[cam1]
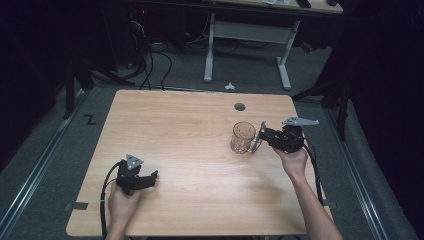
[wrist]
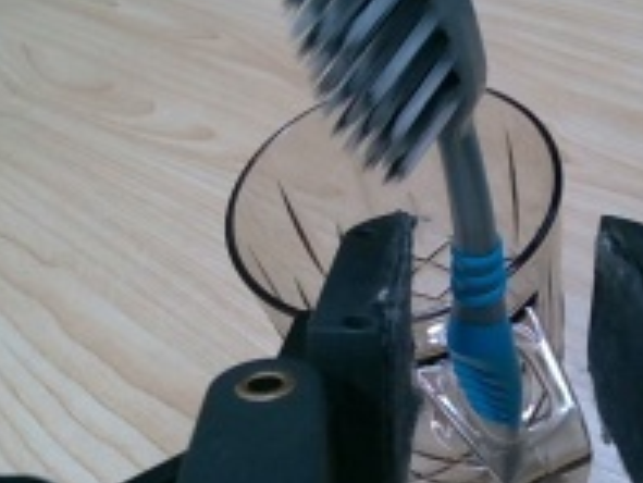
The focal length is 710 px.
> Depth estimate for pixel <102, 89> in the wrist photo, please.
Approximately 42.2 cm.
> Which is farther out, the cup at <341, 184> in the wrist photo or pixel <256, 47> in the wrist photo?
Pixel <256, 47> in the wrist photo lies farther out.
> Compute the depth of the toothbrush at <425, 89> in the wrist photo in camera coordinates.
Maybe 7.4 cm.
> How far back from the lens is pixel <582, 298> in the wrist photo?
It's 24.2 cm away.
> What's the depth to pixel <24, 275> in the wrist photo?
Roughly 33.5 cm from the viewpoint.
